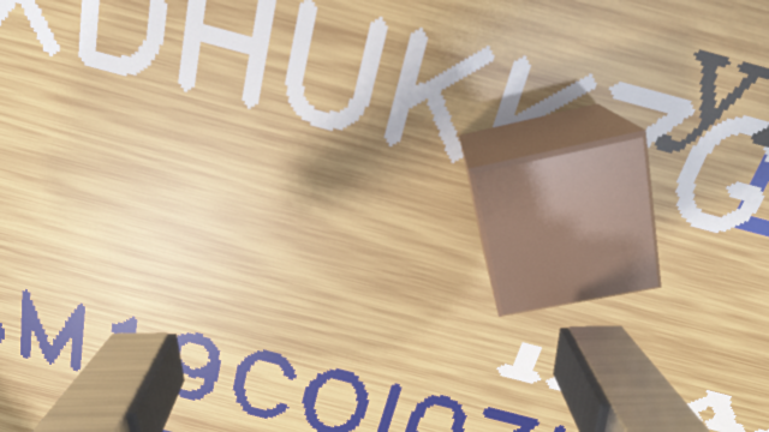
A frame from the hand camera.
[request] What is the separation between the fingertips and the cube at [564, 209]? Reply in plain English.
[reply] Straight-line range from the fingertips to the cube at [564, 209]: 1.6 in.
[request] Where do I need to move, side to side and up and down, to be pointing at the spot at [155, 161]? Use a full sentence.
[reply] Aligning the claw with the spot at [155, 161] in the end effector's frame takes 1.9 in left and 0.8 in up.
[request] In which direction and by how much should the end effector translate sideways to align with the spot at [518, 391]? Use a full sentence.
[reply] With respect to the gripper tips, the lateral displacement of the spot at [518, 391] is 1.5 in right.
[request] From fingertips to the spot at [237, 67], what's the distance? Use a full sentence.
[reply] The distance from the fingertips to the spot at [237, 67] is 2.7 in.
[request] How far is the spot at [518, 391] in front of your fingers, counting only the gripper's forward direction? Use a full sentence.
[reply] Along the tool axis, the spot at [518, 391] sits beyond the tool tip by 1.3 in.
